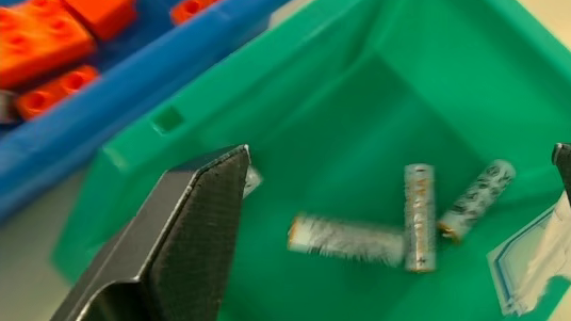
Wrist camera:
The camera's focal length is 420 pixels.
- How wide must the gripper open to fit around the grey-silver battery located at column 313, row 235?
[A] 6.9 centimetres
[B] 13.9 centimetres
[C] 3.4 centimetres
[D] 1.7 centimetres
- D
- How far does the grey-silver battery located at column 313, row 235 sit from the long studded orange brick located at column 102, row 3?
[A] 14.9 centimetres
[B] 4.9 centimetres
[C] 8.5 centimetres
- A
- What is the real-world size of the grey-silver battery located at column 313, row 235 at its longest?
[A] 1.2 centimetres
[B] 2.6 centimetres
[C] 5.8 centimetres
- C
